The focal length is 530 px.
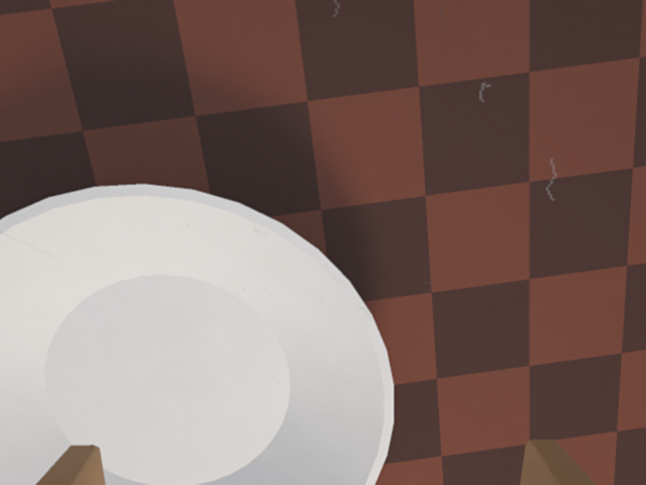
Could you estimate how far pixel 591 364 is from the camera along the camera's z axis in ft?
0.613

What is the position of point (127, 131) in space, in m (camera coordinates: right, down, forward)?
(-0.057, -0.032, 0.152)

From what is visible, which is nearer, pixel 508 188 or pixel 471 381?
pixel 508 188

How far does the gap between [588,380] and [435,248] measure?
3.05 inches

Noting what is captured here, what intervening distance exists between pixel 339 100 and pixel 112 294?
9.1 cm

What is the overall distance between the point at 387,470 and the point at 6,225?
15.0 cm

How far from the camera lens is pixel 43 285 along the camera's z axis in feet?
0.505

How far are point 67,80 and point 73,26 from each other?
1.4 cm

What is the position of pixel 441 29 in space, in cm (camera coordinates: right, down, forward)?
(3.4, -6.0, 15.0)

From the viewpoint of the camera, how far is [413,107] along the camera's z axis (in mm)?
156

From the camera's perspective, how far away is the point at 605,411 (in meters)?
0.193

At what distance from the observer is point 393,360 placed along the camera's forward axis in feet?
0.594

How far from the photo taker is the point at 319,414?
17.4cm

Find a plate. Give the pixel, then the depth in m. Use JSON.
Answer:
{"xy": [146, 350], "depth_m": 0.169}

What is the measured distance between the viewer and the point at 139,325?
0.166m

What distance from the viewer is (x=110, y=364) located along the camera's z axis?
0.170 m

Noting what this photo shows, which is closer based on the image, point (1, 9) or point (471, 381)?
point (1, 9)
